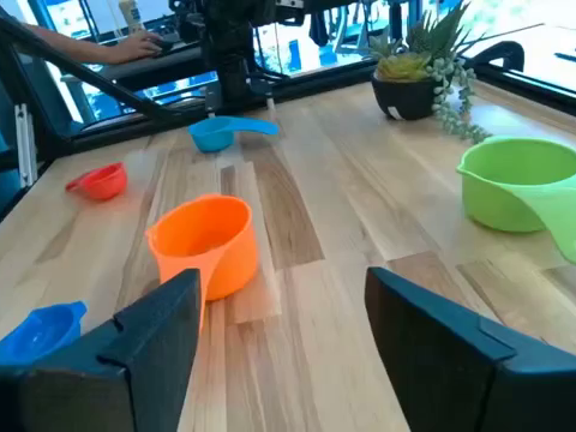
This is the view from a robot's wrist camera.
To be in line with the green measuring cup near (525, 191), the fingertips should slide 0.18 meters right.
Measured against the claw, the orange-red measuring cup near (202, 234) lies left.
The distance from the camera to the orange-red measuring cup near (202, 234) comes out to 0.34 meters.
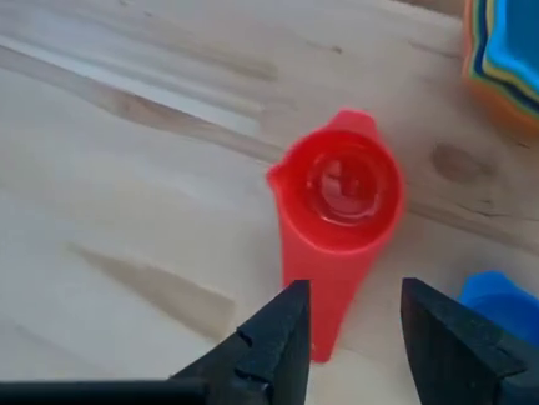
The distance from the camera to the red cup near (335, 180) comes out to 0.21 meters.
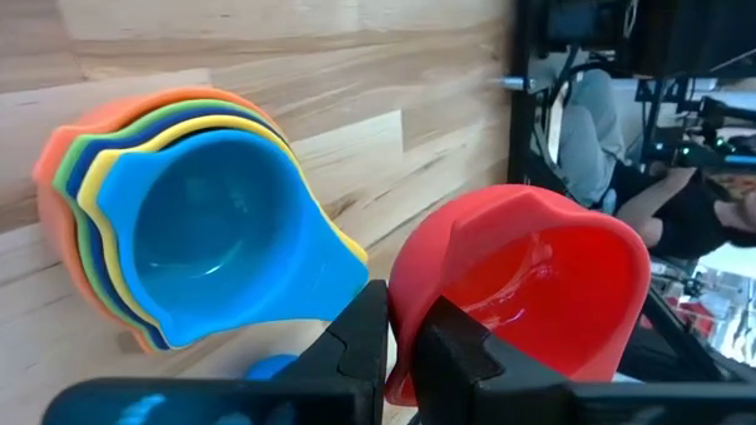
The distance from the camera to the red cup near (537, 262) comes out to 0.12 meters.
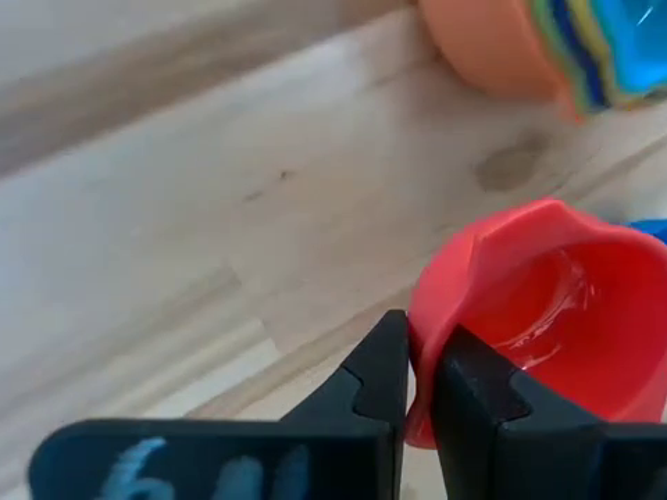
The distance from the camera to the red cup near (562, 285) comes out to 0.11 meters.
